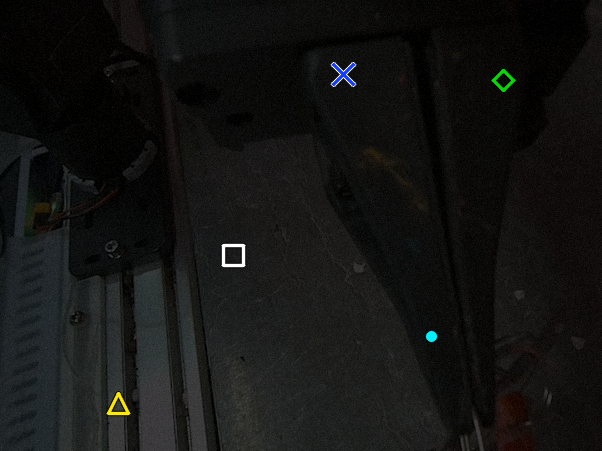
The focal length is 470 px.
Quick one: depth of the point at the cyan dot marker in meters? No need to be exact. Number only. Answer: 0.09
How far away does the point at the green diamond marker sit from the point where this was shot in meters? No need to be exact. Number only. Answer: 0.09
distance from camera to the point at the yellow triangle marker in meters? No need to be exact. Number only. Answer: 0.34
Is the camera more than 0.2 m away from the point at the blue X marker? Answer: Nope.
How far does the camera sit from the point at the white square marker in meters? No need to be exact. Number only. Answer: 0.37
